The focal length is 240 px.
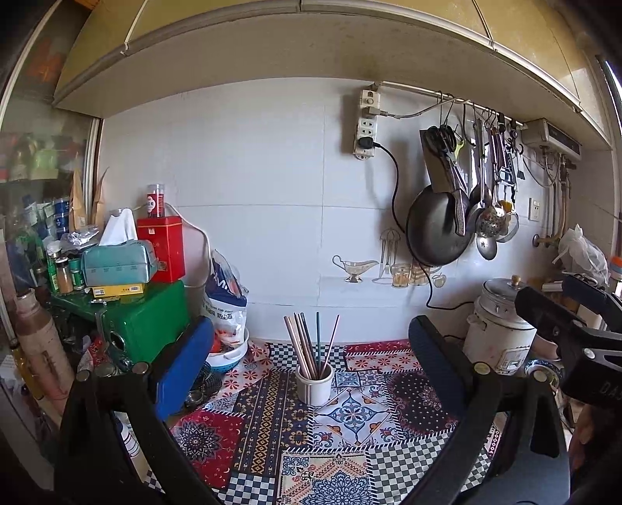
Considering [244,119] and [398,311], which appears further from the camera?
[398,311]

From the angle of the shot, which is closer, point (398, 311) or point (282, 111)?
point (282, 111)

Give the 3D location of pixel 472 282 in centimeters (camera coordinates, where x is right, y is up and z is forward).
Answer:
(55.3, -11.0, 68.3)

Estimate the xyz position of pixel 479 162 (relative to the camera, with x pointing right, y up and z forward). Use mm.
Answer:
(477, 248, 525)

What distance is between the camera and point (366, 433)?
0.410 m

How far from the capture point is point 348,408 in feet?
1.614

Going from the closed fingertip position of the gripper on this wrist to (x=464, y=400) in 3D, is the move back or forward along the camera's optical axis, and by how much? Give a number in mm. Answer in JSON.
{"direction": "back", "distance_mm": 73}

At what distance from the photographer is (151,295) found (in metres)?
0.513

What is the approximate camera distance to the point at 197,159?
62.3 centimetres

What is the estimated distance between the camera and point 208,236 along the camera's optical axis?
66.9 cm

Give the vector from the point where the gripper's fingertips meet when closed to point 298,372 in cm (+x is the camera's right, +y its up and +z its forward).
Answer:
(-3.1, -25.6, 38.4)

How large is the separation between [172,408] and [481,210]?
740mm

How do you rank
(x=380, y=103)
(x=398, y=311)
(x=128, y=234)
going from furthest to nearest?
(x=398, y=311) → (x=380, y=103) → (x=128, y=234)

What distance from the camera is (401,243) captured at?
26.03 inches

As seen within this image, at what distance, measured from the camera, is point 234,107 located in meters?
0.589

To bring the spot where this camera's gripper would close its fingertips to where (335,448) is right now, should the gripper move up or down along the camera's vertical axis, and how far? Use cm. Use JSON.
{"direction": "down", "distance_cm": 38.2}

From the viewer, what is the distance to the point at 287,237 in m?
0.665

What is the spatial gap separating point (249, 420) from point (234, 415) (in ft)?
0.133

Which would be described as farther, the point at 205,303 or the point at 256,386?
the point at 205,303

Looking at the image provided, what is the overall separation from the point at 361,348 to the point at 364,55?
2.742 feet

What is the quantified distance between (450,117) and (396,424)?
0.872m

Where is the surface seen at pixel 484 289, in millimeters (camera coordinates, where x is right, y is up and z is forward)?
(523, -119, 579)

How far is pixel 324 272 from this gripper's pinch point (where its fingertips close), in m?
0.555

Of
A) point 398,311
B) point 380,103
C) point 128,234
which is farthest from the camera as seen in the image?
point 398,311

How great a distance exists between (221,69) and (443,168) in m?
0.651

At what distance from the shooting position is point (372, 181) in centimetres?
62.8

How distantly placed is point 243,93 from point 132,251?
537mm
